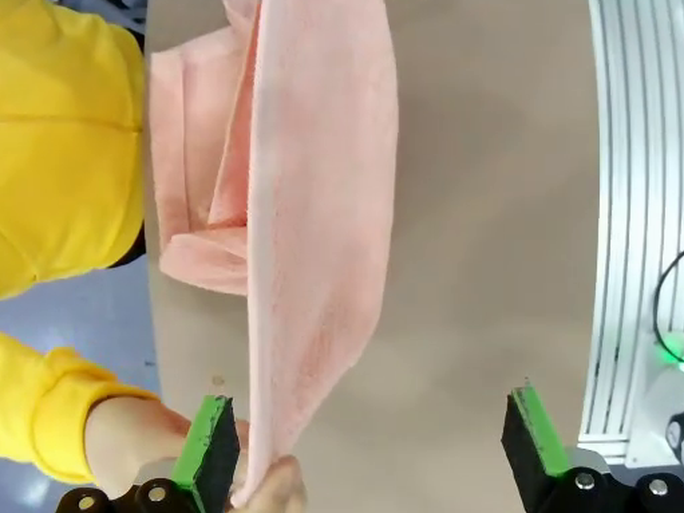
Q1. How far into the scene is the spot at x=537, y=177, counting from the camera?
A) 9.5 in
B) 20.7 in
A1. B)

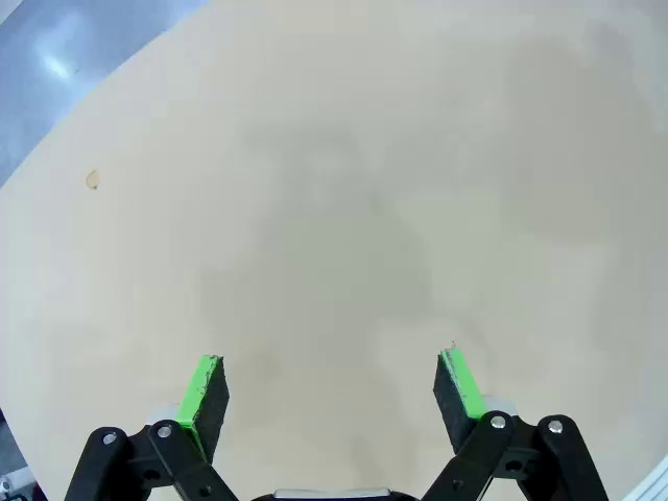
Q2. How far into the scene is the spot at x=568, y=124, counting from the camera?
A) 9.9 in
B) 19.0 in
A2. A)

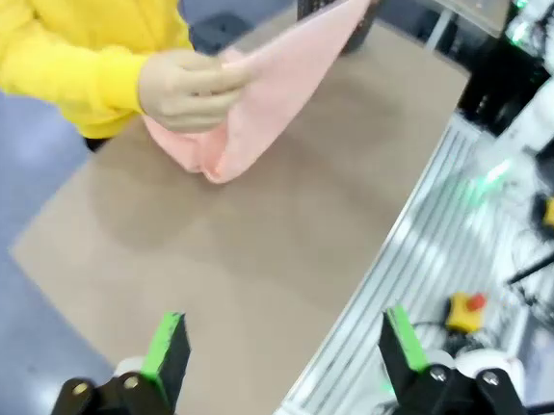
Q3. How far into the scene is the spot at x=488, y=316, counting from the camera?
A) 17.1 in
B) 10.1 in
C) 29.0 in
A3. C)

